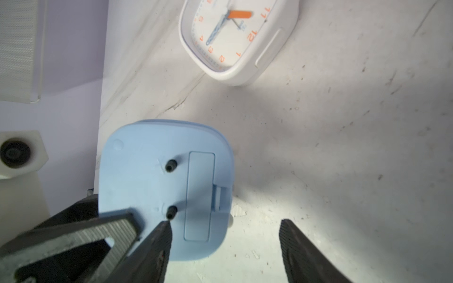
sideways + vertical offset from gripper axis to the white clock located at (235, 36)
0.9cm to the right / 9.9cm up

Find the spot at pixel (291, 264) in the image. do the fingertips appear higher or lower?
higher

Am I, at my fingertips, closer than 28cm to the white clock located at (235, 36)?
yep

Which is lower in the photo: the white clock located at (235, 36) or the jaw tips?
the jaw tips

